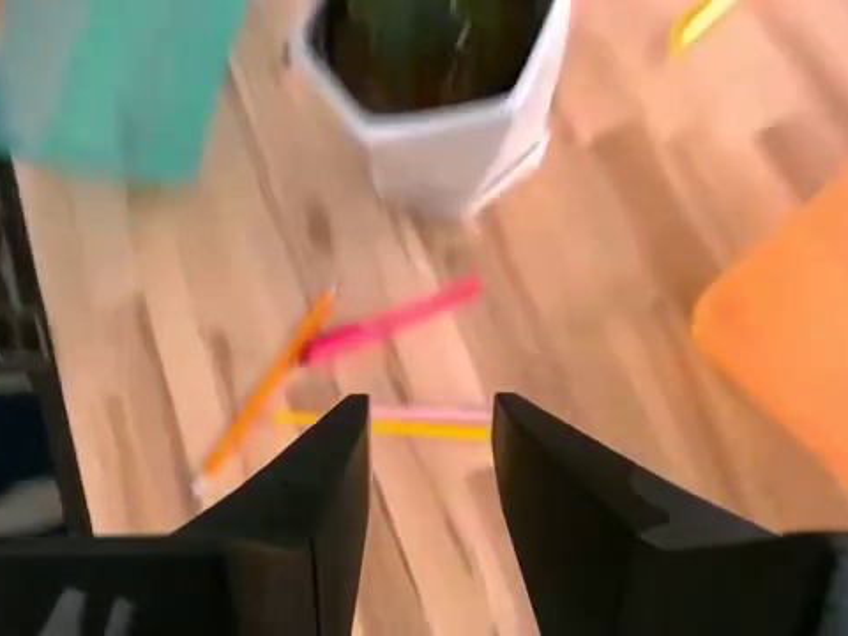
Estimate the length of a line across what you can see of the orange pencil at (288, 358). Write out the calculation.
Actual size ≈ 16.0 cm
Endpoints: (210, 474), (334, 291)
Size in the image = √((334 - 210)² + (474 - 291)²) = 221 px
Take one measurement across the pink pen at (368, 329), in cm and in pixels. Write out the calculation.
Actual size ≈ 13.4 cm
Endpoints: (302, 355), (481, 287)
Size in the image = √((481 - 302)² + (355 - 287)²) = 191 px
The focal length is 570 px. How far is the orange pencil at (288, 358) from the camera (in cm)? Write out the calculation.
Depth = focal length × actual size / size in the image = 570 × 16.0 / 221 = 41.3 cm
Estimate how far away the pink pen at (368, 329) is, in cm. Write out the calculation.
Depth = focal length × actual size / size in the image = 570 × 13.4 / 191 = 40.0 cm
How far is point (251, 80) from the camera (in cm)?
46.7
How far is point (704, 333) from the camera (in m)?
0.347
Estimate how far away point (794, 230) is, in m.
0.344
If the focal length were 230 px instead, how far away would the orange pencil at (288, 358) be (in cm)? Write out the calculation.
Depth = focal length × actual size / size in the image = 230 × 16.0 / 221 = 16.7 cm
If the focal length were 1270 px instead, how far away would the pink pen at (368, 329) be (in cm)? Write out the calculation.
Depth = focal length × actual size / size in the image = 1270 × 13.4 / 191 = 89.1 cm
